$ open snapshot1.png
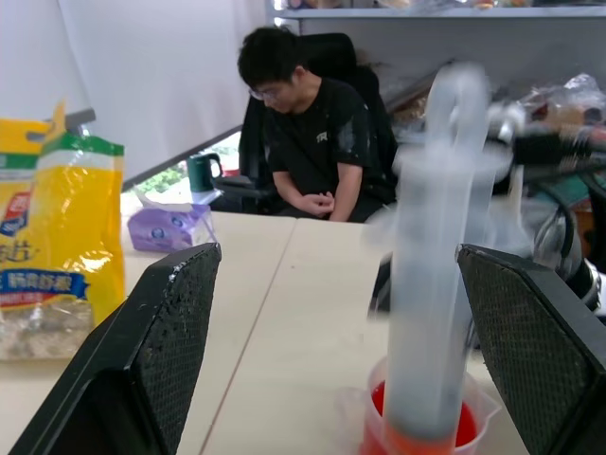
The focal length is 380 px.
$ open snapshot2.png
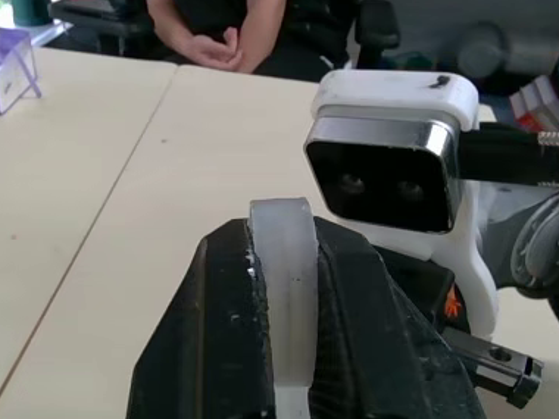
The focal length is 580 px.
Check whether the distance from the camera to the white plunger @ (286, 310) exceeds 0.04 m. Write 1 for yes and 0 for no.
1

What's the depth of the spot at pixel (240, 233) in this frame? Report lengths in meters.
That's 0.09 m.

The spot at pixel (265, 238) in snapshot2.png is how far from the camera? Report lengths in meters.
Looks like 0.09 m.

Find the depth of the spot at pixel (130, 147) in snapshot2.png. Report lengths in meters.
Somewhere near 0.56 m.

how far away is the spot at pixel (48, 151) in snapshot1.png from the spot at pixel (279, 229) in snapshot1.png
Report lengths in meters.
Somewhere around 0.41 m.

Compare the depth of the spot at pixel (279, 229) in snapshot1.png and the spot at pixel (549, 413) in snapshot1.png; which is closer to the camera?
Going with the spot at pixel (549, 413) in snapshot1.png.

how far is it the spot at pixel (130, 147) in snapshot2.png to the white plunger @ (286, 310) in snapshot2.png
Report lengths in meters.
Roughly 0.51 m.

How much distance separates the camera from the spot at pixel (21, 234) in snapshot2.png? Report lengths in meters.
Roughly 0.44 m from the viewpoint.

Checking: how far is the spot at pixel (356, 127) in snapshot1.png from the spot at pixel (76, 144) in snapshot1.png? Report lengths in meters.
roughly 0.85 m

